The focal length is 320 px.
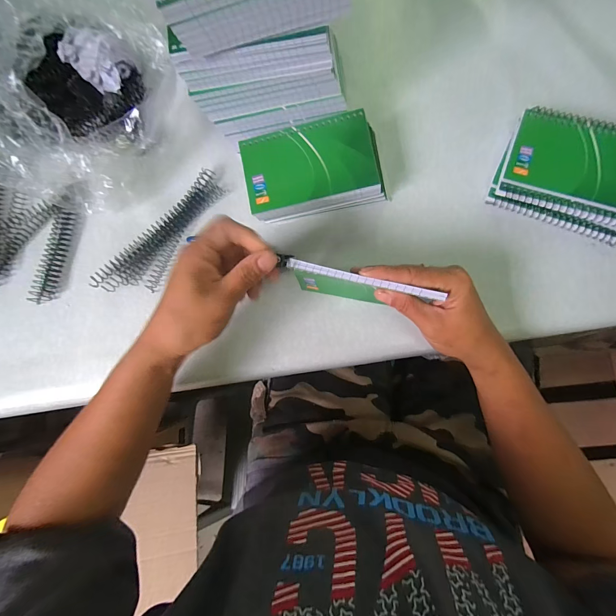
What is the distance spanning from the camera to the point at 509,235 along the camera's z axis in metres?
0.313

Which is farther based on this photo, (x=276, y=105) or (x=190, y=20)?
(x=276, y=105)

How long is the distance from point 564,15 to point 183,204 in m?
0.465

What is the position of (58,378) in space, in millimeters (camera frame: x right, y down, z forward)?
(-276, 78, 364)

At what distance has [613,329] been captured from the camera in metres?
0.802

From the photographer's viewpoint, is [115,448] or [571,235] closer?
[115,448]

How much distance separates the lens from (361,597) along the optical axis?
203mm

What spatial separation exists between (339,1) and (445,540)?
41.2 centimetres

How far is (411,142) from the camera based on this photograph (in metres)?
0.345

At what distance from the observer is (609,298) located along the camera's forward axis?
29.2 centimetres

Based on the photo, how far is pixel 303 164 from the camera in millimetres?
314

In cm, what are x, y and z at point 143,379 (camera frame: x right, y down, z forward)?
(-12.7, 5.5, 25.3)

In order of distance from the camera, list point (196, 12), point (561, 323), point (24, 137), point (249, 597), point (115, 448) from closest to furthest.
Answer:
point (249, 597) → point (196, 12) → point (115, 448) → point (561, 323) → point (24, 137)

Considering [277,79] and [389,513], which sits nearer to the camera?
[389,513]

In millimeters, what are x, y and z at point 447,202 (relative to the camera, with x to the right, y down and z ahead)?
(149, -113, 330)

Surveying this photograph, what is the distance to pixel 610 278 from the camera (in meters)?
0.296

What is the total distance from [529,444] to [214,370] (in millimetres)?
296

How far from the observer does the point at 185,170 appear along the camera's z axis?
15.04 inches

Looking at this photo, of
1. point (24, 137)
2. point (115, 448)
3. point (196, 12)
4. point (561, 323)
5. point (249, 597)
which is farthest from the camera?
point (24, 137)

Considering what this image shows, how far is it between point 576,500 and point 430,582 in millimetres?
145

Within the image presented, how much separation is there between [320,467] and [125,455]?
7.12 inches

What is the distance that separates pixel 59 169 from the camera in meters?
0.342

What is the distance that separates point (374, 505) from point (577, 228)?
0.322 meters
